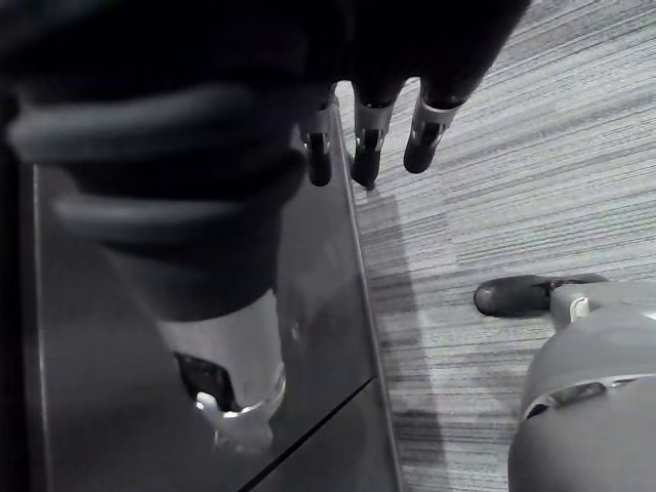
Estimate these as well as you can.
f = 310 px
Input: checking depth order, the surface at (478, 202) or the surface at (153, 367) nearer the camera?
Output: surface at (153, 367)
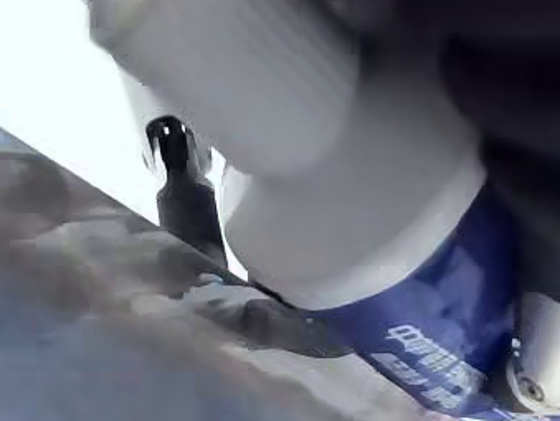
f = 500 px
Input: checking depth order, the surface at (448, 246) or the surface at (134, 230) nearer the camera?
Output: surface at (448, 246)
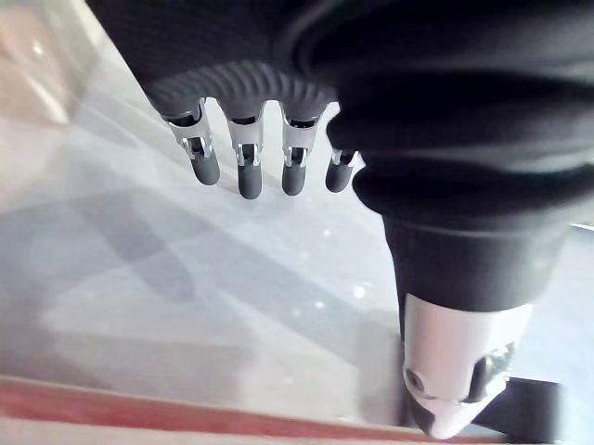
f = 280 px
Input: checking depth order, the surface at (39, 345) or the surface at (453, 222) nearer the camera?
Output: surface at (453, 222)
